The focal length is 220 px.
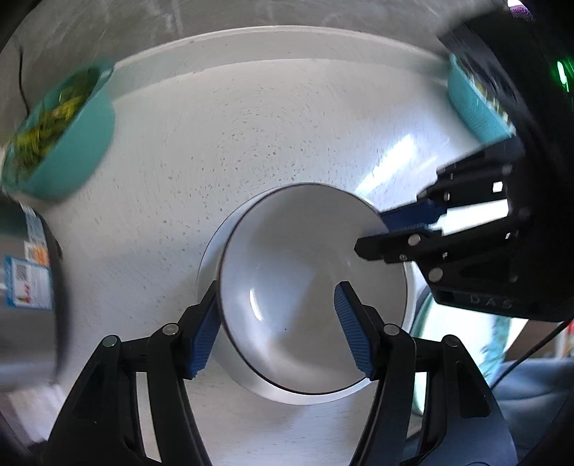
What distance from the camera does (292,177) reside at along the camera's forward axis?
233 mm

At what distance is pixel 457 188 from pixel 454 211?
0.645ft

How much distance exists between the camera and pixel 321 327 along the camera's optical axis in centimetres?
14.4

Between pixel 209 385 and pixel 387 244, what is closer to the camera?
pixel 387 244

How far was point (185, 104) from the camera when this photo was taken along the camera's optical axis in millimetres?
249

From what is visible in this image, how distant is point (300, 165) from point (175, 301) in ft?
0.633

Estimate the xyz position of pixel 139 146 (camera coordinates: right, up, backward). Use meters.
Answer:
(-0.181, 0.108, -0.228)

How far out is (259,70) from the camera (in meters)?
0.276

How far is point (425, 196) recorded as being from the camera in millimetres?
127

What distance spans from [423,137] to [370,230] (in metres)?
0.256

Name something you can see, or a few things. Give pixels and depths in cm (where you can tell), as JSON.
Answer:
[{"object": "teal basket", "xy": [473, 104]}, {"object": "bowl", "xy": [312, 286], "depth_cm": 15.1}]

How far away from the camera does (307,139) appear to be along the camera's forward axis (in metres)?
0.248

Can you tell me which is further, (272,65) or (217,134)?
(272,65)

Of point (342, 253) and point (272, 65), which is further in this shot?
point (272, 65)

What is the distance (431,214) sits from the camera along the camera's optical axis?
122 millimetres

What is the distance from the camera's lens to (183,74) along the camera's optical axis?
0.842ft

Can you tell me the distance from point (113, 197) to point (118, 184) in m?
0.018

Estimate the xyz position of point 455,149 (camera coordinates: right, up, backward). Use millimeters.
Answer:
(308, 145, -282)
